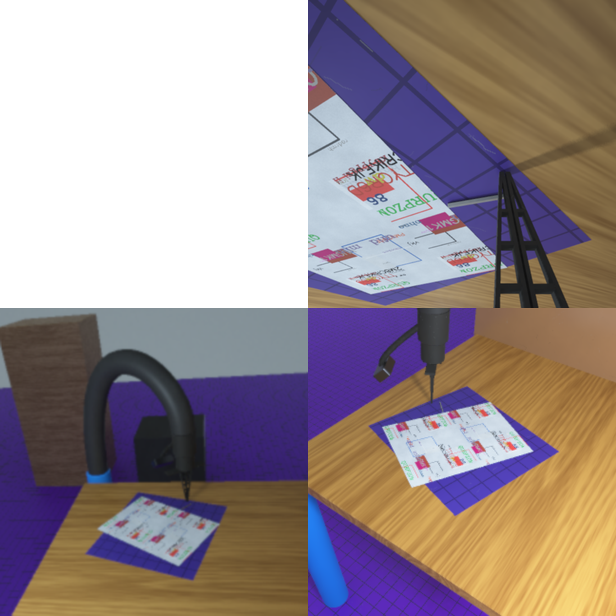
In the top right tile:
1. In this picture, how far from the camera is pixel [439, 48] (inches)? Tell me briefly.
The estimated depth of pixel [439, 48] from the camera is 3.5 in.
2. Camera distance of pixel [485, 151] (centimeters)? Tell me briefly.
Pixel [485, 151] lies at roughly 12.5 cm from the camera.
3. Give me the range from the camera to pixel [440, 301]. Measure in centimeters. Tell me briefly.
The estimated depth of pixel [440, 301] from the camera is 33.0 cm.
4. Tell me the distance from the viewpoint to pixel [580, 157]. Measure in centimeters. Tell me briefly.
Pixel [580, 157] is at a depth of 12.9 cm.
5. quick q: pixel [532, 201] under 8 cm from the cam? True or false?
false
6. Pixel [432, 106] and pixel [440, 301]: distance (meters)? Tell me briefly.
Taking depth into account, pixel [432, 106] and pixel [440, 301] are 0.343 m apart.
